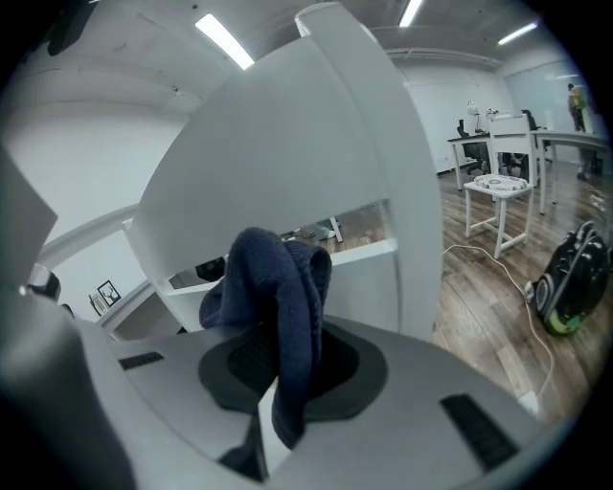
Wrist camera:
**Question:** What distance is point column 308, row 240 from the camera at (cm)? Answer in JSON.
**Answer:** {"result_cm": 217.7}

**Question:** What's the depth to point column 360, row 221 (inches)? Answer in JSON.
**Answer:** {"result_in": 77.2}

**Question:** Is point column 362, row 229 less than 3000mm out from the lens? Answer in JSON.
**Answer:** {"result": true}

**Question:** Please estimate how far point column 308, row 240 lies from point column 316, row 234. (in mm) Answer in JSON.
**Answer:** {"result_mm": 164}

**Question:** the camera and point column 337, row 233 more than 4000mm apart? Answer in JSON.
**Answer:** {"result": false}

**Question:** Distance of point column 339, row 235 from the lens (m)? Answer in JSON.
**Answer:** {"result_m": 1.650}

